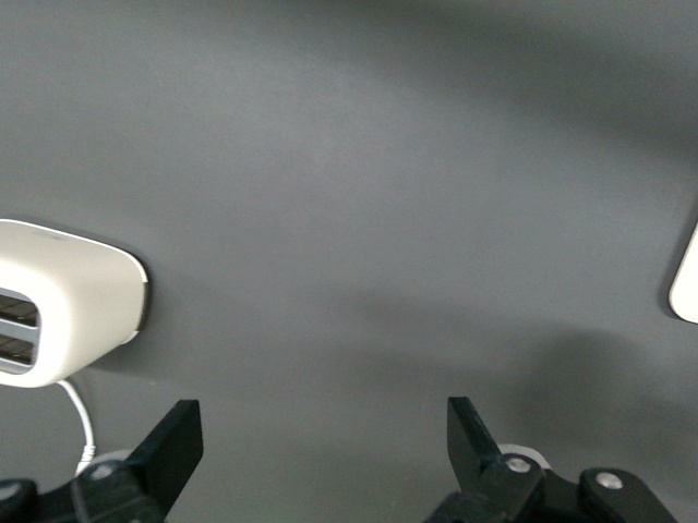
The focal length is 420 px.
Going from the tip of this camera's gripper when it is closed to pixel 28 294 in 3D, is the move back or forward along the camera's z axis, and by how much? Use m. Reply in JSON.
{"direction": "forward", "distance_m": 0.242}

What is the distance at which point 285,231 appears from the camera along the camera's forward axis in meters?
0.554

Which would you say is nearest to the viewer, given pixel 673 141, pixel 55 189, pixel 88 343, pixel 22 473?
pixel 88 343

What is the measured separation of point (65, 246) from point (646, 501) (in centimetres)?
59.0

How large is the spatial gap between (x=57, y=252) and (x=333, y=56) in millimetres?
398

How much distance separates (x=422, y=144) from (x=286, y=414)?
1.359 ft

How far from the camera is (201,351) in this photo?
589 millimetres

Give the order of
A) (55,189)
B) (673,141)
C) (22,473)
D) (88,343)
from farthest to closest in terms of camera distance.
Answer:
1. (22,473)
2. (55,189)
3. (673,141)
4. (88,343)

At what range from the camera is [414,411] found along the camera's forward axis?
0.594m

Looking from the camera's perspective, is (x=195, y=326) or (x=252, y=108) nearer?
(x=252, y=108)

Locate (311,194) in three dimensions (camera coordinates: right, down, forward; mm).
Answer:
(-53, -92, 544)

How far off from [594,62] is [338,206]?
13.93 inches

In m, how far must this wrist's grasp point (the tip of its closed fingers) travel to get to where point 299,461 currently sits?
0.508

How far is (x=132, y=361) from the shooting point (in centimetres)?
59.4

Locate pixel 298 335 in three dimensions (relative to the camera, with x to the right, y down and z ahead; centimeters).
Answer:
(-7.4, 9.4, 57.9)

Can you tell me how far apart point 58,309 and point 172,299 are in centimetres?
16.8

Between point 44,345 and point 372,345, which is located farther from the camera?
point 372,345

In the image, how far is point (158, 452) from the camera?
0.118 metres

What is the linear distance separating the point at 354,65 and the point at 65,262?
402 millimetres

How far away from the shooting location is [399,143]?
0.528 meters

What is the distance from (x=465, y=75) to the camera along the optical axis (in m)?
0.511

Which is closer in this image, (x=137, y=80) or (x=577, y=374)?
(x=137, y=80)

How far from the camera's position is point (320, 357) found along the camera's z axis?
58.4 cm

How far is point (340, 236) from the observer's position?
0.553 metres

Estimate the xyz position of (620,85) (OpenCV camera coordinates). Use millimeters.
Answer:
(323, -219, 506)

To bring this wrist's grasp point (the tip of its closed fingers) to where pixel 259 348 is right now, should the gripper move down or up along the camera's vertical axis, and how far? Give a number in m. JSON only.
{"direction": "down", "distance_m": 0.051}

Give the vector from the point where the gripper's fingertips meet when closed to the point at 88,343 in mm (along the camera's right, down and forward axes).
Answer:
(-279, 23, 296)
